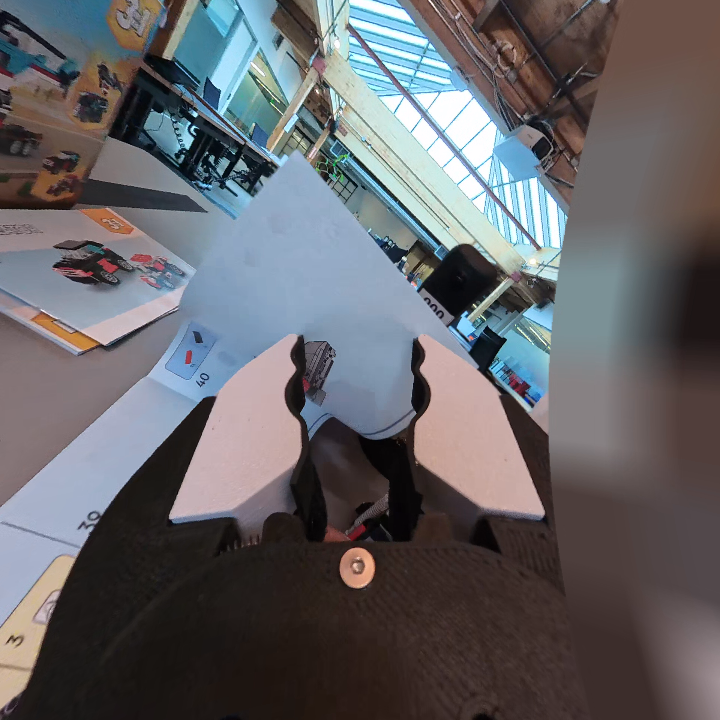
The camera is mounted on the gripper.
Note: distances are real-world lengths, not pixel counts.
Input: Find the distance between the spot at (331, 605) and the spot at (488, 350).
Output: Approx. 276.4 centimeters.
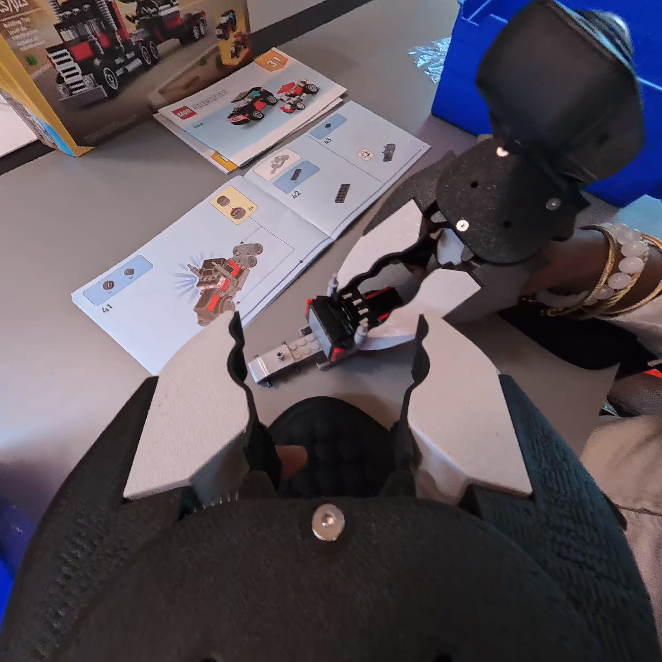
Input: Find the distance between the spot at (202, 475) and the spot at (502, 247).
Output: Approx. 17.3 centimeters.
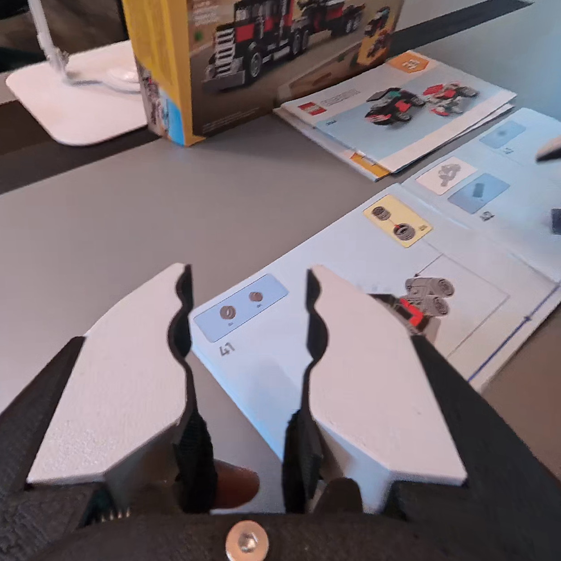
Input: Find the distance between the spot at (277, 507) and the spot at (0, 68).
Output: Approx. 207.2 centimeters.
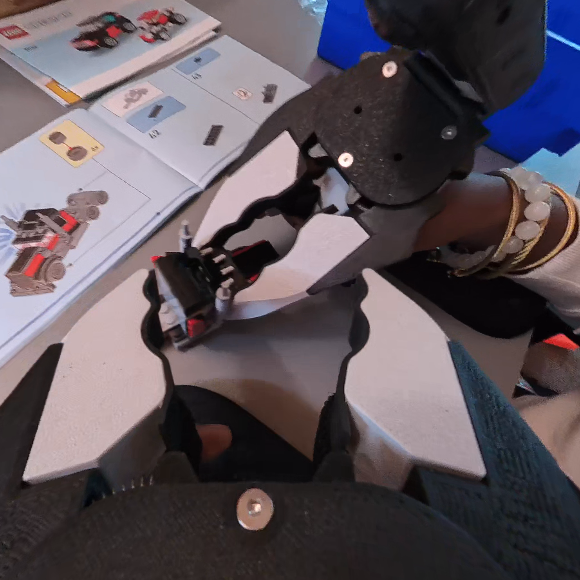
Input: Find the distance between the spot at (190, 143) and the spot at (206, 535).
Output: Approx. 28.6 centimeters.
